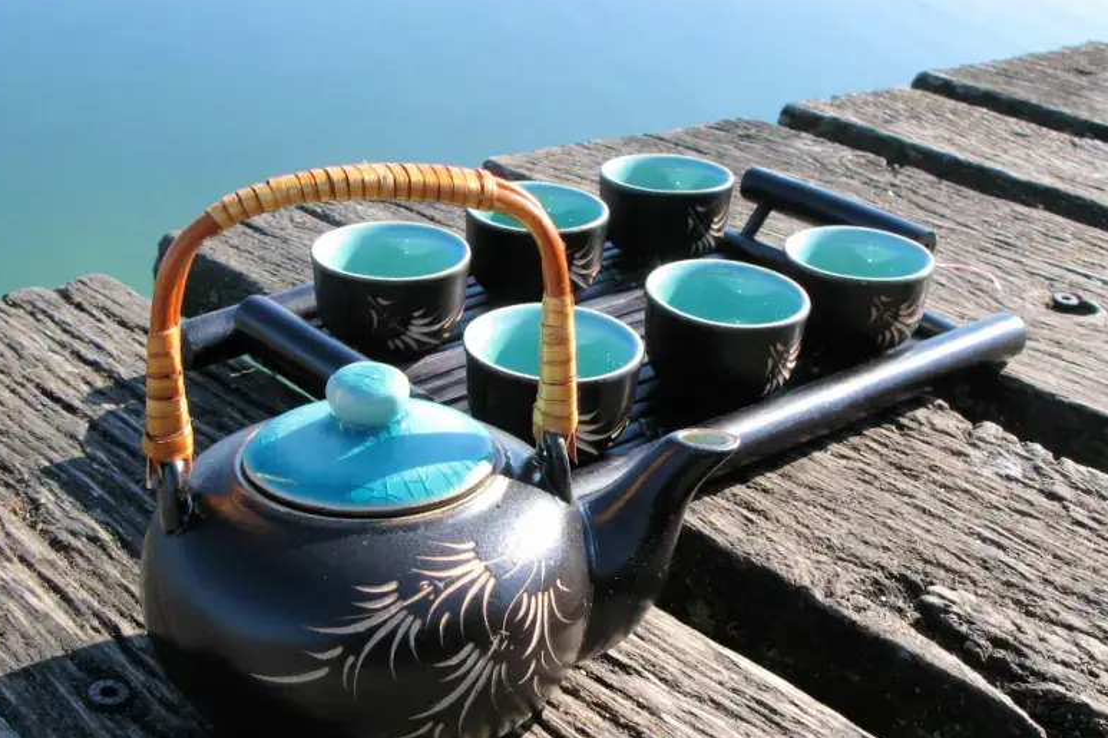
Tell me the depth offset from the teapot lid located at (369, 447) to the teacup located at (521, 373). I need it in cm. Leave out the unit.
15.8
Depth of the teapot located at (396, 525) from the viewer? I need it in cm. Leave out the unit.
58.4
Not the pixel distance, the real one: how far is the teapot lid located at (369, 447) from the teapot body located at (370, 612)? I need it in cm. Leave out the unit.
5.5
